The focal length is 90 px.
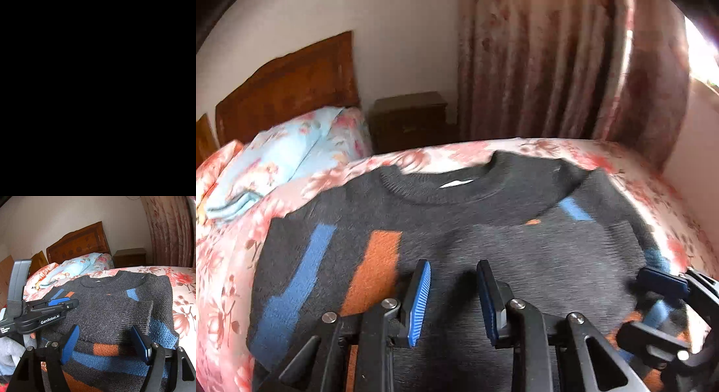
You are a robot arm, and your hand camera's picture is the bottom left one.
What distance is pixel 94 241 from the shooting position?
4.739 feet

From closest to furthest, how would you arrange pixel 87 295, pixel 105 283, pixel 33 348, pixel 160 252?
pixel 33 348 < pixel 87 295 < pixel 105 283 < pixel 160 252

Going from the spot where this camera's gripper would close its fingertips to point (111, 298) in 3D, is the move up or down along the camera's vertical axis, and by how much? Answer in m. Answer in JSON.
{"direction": "up", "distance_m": 0.038}

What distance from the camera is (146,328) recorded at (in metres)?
0.108

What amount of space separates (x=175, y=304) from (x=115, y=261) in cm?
131.1

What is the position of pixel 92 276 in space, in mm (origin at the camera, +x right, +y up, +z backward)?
(-22, 68, -361)

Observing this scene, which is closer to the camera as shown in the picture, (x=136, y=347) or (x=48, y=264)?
(x=136, y=347)

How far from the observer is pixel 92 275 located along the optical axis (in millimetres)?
372

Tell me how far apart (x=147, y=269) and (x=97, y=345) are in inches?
10.97

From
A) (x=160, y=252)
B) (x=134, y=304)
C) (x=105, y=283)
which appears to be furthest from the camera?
(x=160, y=252)

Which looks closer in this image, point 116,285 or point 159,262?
point 116,285

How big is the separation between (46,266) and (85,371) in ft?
5.111

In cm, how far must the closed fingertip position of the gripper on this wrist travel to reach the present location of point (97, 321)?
3.0

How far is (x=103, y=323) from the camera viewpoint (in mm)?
145

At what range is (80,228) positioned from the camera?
1.416 m

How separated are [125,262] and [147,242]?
21.55 inches

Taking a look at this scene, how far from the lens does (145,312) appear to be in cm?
12.7

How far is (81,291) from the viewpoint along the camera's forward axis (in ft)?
0.904

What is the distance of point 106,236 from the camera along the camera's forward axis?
4.611ft

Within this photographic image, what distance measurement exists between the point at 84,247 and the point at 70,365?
1.761 metres

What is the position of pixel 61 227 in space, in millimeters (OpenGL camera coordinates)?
(-783, 1413, -1461)

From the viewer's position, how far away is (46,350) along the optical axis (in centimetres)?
6.2

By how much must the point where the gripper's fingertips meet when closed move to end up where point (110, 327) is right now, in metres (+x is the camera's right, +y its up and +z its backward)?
(0.009, -0.005, -0.008)

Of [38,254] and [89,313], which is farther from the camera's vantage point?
[38,254]

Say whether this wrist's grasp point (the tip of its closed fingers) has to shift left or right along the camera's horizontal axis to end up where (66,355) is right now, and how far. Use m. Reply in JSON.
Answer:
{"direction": "left", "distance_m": 0.040}

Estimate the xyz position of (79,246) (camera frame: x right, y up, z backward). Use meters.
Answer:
(-0.370, 0.914, -1.572)

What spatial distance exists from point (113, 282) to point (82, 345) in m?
0.184
